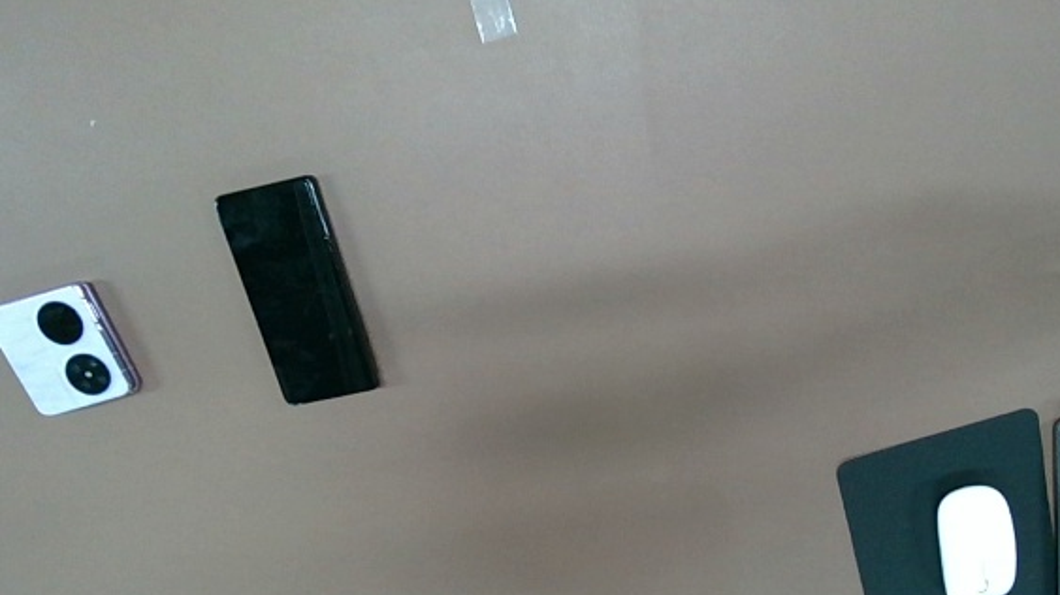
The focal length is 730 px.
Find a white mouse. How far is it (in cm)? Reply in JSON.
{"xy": [976, 537], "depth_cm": 57.7}
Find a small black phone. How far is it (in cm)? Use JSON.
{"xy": [277, 230], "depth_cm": 50.5}
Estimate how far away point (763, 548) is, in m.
0.60
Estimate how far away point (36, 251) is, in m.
0.51
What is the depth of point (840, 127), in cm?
49.5
